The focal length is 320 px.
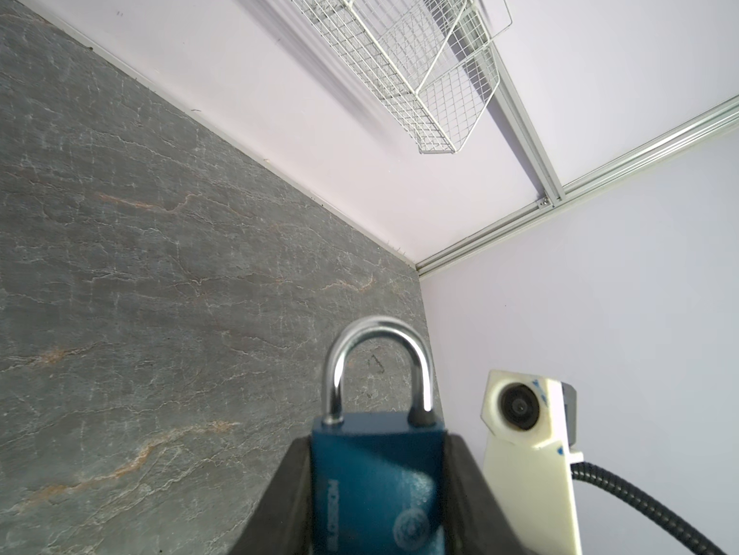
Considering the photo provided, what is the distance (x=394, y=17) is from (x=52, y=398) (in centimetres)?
55.4

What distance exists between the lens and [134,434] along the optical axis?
30.7 centimetres

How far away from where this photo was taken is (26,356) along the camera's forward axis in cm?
27.0

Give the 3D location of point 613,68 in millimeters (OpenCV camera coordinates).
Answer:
(401, -321, 527)

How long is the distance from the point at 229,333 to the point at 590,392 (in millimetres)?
664

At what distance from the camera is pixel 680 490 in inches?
20.72

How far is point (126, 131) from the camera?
408 mm

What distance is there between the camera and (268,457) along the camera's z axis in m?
0.396

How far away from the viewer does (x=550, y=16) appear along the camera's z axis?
0.455 metres

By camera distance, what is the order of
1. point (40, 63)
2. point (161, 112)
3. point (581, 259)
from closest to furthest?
point (40, 63), point (161, 112), point (581, 259)

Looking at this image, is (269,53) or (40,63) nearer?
(40,63)

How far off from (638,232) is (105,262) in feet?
2.946

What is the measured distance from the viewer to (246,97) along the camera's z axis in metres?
0.519

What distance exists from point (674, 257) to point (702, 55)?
321 mm

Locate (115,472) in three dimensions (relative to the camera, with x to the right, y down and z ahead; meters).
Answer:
(-0.223, 0.160, 0.287)

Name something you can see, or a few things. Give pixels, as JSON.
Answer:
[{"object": "padlock", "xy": [377, 483]}]

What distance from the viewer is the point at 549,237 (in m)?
0.774
